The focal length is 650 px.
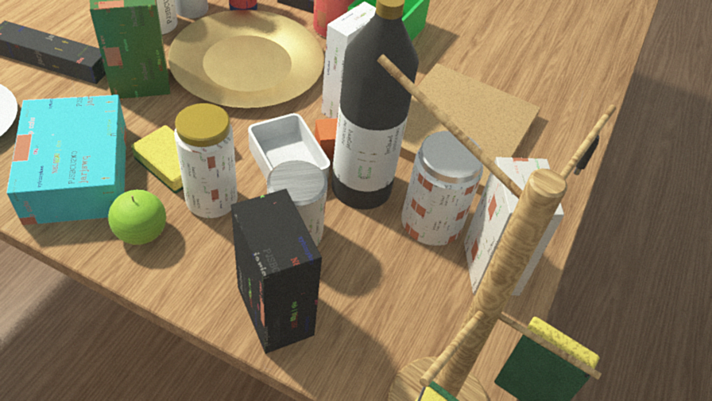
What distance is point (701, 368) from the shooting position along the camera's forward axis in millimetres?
1500

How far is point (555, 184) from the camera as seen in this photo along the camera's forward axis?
1.429 feet

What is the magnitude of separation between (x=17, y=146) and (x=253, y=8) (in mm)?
502

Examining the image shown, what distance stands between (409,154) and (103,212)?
1.433 ft

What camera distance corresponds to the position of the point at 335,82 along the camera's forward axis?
963 millimetres

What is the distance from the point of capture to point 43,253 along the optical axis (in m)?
0.82

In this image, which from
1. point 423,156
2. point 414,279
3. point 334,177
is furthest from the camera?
point 334,177

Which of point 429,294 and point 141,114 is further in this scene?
point 141,114

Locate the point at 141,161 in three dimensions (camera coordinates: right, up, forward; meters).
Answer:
(-0.304, 0.056, 0.916)

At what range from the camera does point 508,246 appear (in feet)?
1.58

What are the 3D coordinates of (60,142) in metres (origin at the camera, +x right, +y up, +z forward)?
(-0.388, 0.076, 0.851)

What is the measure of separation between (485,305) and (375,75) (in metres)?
0.31

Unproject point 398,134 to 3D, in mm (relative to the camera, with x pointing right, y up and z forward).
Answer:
(54, 84, 818)

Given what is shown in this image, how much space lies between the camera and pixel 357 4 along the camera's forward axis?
110.9cm

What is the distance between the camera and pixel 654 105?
2.10 metres

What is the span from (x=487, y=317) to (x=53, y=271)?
4.094 ft

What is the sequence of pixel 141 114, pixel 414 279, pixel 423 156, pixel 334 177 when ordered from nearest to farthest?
pixel 423 156 < pixel 414 279 < pixel 334 177 < pixel 141 114

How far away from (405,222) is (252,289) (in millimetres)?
258

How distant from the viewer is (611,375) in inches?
57.73

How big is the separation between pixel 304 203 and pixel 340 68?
0.26 meters

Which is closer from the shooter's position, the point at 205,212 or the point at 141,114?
the point at 205,212

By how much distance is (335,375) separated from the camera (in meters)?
0.75
